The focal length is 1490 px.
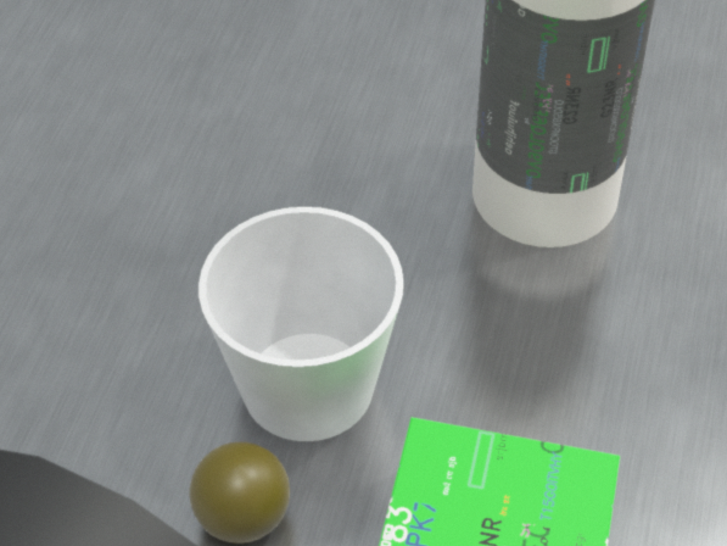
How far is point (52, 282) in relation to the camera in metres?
0.738

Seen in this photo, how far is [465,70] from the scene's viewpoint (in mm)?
832

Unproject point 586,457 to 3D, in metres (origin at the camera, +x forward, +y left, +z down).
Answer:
(0.624, -0.094, 0.078)

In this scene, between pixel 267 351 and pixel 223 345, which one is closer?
pixel 223 345

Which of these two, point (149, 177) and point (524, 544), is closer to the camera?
point (524, 544)

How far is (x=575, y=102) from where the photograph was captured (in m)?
0.671

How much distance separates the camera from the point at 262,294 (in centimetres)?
68.6

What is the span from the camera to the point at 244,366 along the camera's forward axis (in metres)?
0.627

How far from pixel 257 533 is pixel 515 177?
0.217 m

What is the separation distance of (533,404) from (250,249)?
15.0 cm

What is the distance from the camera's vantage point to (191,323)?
721 mm

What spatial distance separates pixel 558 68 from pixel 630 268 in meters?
0.131

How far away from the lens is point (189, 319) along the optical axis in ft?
2.371

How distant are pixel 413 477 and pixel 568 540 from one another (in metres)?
0.069

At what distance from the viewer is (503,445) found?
628 mm

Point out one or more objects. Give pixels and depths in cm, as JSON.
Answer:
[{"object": "cup", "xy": [300, 313], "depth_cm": 70.3}, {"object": "ball", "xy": [239, 491], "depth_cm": 61.5}]

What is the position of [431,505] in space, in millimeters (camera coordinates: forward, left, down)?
(610, -28, 95)
